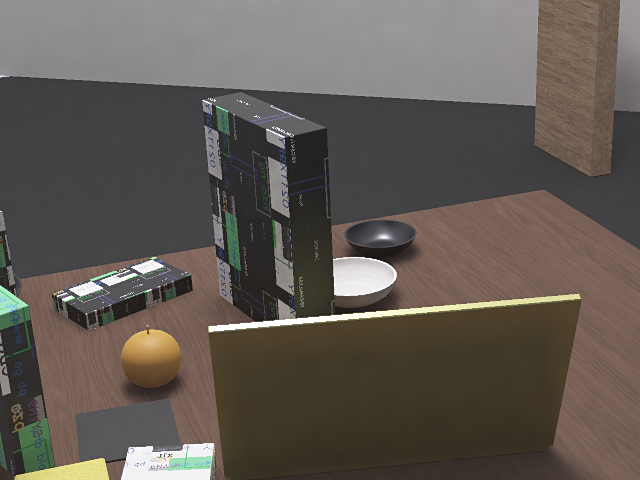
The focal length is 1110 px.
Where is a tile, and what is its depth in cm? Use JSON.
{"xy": [125, 430], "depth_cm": 117.0}
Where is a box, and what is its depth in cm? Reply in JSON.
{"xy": [121, 293], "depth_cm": 143.2}
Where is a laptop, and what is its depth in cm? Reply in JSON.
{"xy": [391, 386], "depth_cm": 101.4}
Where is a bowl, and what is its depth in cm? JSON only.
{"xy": [380, 237], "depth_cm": 160.7}
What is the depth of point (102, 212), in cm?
379.5
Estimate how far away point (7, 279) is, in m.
1.258
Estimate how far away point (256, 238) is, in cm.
133.1
